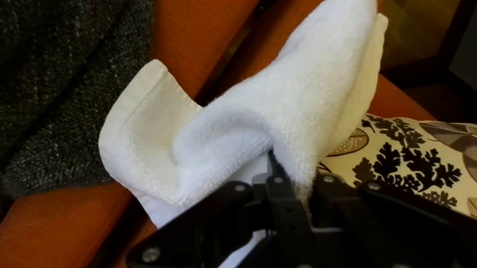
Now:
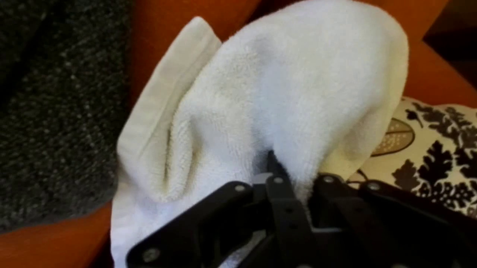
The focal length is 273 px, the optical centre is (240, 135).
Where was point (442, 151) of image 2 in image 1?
[392, 150]
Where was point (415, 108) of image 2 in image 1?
[369, 119]
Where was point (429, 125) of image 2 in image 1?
[380, 131]
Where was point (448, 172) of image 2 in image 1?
[397, 167]
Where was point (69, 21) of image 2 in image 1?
[113, 39]
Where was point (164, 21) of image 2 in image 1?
[172, 43]
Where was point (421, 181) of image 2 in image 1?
[376, 174]
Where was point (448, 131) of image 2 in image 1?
[396, 135]
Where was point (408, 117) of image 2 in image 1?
[363, 125]
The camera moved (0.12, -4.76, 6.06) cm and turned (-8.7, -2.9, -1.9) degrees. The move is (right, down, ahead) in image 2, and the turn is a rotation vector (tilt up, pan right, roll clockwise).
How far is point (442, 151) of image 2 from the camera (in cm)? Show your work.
Match in image 1: (392, 150)
Lens distortion: small
Without the rotation = (392, 150) rotated by (8.7, 2.9, 1.9) degrees = (411, 114)
Shift in y = 114 - 151 = -37 px
Pixels from centre = 114 - 135 = -21 px
Depth = (focal length · move down - pixels from centre · move ahead) / shift = (273 · (-4.76) - (-21) · 6.06) / (-37) = (-1299.48 - (-127.26)) / (-37) = -1172.22 / (-37) = 31.7 cm
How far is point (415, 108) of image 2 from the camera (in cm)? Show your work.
Match in image 1: (369, 119)
Lens distortion: small
Without the rotation = (369, 119) rotated by (8.7, 2.9, 1.9) degrees = (390, 80)
Shift in y = 80 - 108 = -28 px
Pixels from centre = 80 - 135 = -55 px
Depth = (focal length · move down - pixels from centre · move ahead) / shift = (273 · (-4.76) - (-55) · 6.06) / (-28) = (-1299.48 - (-333.3)) / (-28) = -966.18 / (-28) = 34.5 cm
